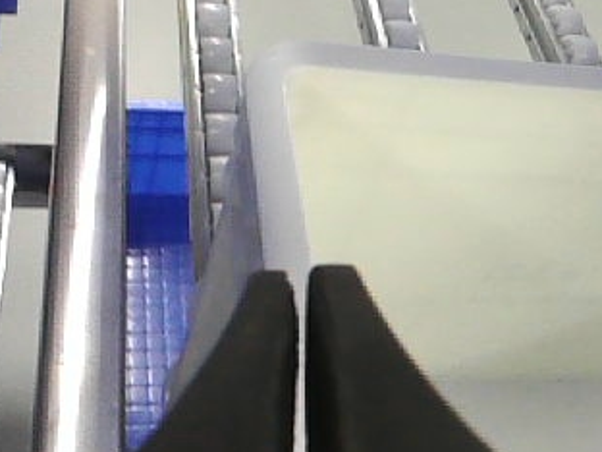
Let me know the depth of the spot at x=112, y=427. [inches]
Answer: 16.8 inches
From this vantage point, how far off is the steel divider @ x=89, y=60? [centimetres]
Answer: 59.0 centimetres
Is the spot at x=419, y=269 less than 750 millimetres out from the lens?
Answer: yes
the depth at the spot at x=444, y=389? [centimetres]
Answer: 50.9 centimetres
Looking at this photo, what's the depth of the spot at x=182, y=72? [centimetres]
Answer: 63.9 centimetres
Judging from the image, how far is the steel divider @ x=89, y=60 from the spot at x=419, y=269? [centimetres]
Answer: 27.7 centimetres
